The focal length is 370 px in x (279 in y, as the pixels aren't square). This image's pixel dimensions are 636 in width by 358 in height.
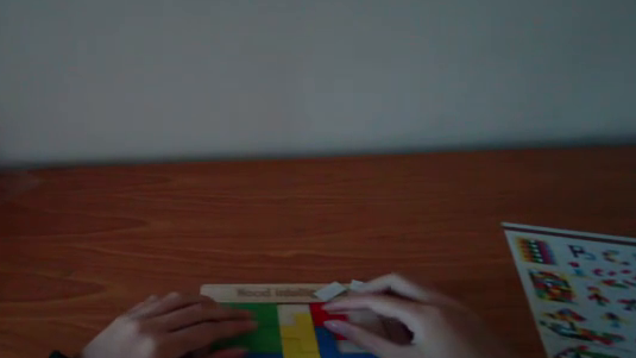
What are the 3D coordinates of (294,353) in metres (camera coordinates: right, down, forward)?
(-0.018, 0.187, 0.287)

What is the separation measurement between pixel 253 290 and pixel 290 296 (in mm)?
36

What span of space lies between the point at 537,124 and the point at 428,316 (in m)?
0.572

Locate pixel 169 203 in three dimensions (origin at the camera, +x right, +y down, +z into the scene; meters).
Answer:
(-0.197, 0.040, 0.461)

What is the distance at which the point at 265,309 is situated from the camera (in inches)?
12.90

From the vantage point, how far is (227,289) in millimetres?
338

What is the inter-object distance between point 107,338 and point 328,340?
18.1cm

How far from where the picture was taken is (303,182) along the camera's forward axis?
0.554m

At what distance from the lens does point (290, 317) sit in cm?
32.2

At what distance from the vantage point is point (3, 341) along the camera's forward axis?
25.1 centimetres

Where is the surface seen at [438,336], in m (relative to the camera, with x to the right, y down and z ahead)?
(0.077, 0.138, 0.260)

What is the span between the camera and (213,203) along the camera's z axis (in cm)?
47.0

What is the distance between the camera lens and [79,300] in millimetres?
301

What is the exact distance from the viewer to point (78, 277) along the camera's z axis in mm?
326

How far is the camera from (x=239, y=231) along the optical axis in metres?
0.421
